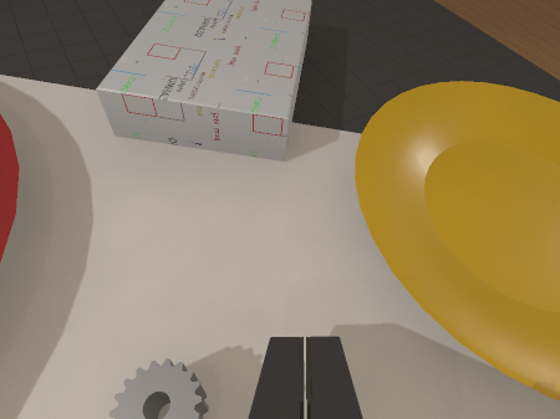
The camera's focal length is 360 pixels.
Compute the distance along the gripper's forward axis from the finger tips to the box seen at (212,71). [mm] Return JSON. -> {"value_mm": 79}
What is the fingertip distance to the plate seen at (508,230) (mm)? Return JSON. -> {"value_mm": 123}
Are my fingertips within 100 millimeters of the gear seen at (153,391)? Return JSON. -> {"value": true}
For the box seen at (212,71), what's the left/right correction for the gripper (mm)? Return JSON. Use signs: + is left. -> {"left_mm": 47}
